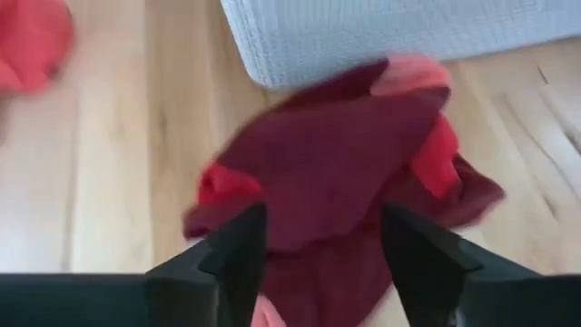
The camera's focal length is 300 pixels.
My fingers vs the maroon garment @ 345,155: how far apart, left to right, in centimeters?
Close to 1.3 cm right.
